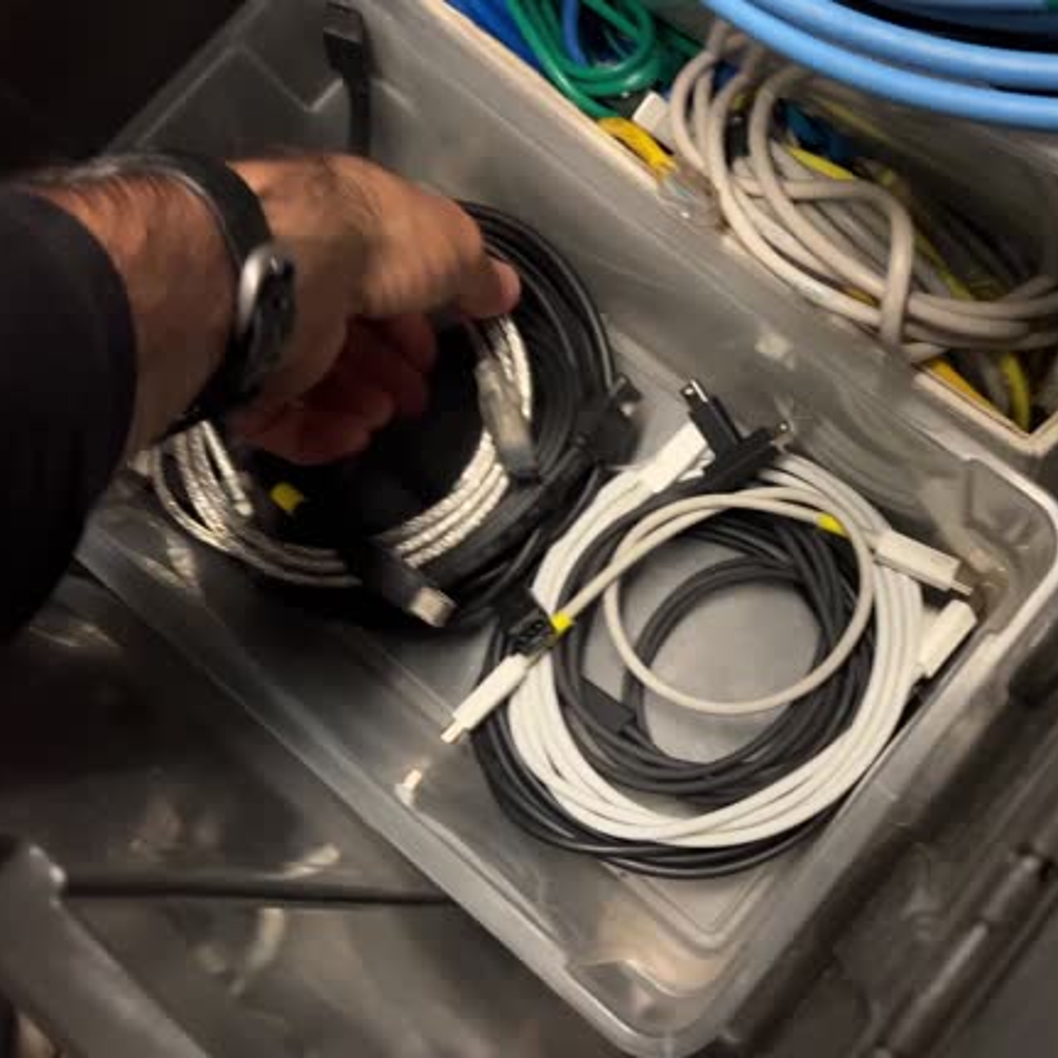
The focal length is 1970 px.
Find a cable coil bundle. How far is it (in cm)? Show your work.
Location: (816, 721)
Endpoints: (508, 814), (890, 530)
Apparent span = √((890 − 508)² + (814 − 530)²) = 476 px
Physical span ≈ 19.4 cm
Depth = focal length × physical span ÷ apparent span = 1970 × 19.4 ÷ 476 = 80.3 cm
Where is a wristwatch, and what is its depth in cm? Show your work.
Location: (248, 270)
Endpoints: (206, 157), (260, 388)
Apparent span = √((260 − 206)² + (388 − 157)²) = 237 px
Physical span ≈ 7.3 cm
Depth = focal length × physical span ÷ apparent span = 1970 × 7.3 ÷ 237 = 60.7 cm
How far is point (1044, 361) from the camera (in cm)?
80.7
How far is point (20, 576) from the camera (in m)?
0.534
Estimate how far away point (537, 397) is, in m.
0.832
